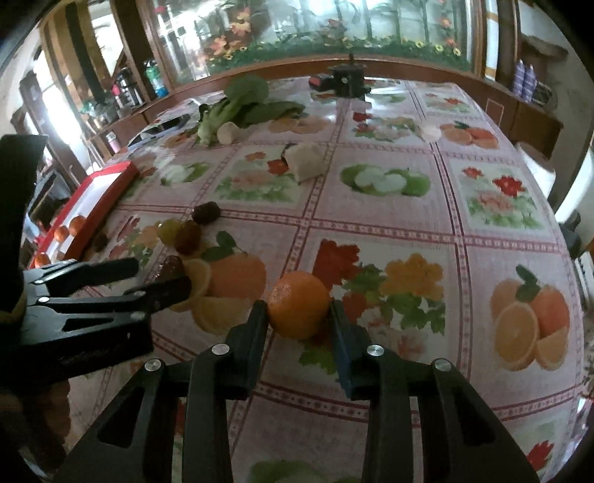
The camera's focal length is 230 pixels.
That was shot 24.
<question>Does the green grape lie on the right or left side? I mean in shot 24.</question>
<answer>left</answer>
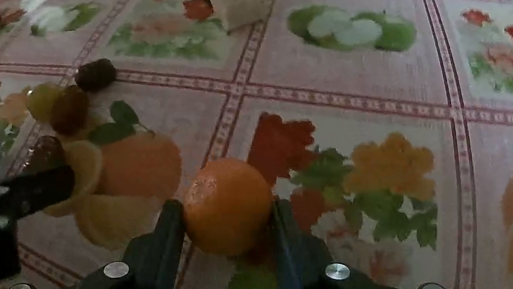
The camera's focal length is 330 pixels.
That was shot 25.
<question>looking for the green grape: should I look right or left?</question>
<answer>left</answer>
